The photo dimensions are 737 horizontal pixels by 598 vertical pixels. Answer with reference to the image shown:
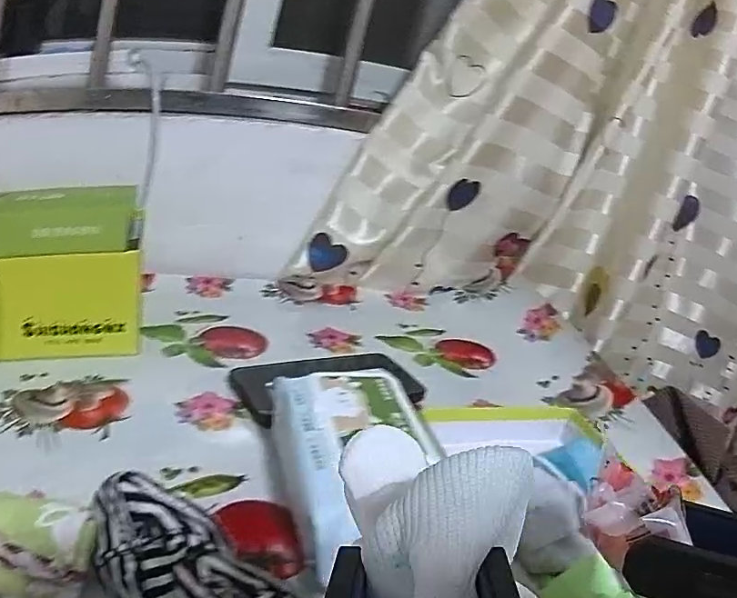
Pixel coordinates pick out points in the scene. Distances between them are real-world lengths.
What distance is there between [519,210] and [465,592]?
24.43 inches

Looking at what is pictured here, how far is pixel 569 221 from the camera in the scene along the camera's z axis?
69.7 cm

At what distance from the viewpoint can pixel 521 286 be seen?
2.223 ft

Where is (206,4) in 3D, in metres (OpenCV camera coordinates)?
(-0.207, -0.385, 0.626)

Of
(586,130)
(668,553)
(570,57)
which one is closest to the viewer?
(668,553)

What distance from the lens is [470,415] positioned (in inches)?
16.52

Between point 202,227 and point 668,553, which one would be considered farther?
point 202,227

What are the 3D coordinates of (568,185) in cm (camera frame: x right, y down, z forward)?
(24.2, -14.9, 65.8)

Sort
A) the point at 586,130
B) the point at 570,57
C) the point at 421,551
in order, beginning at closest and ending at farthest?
the point at 421,551, the point at 570,57, the point at 586,130

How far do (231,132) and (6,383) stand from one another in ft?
1.153

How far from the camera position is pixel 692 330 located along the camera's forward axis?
0.815 meters

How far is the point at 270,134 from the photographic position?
0.608 metres

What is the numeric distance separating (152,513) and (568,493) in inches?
9.50

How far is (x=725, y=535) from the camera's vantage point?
5.55 inches

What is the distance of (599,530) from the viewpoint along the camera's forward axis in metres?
0.152

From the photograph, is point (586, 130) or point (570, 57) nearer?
point (570, 57)

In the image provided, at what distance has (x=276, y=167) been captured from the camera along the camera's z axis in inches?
24.57

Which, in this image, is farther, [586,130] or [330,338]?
[586,130]

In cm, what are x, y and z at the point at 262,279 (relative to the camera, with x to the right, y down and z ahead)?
(-12.8, -2.6, 67.2)

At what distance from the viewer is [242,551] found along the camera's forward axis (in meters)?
0.289

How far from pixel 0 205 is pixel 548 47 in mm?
549

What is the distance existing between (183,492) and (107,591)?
0.091 m

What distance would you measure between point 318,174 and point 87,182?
264 millimetres
